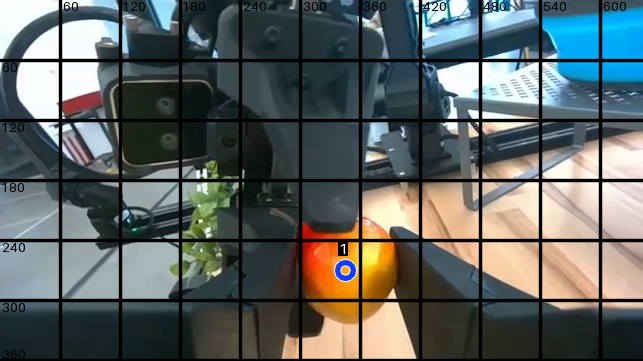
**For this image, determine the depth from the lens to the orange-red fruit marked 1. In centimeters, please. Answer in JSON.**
{"value_cm": 8.3}

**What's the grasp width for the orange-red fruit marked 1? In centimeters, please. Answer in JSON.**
{"value_cm": 2.6}

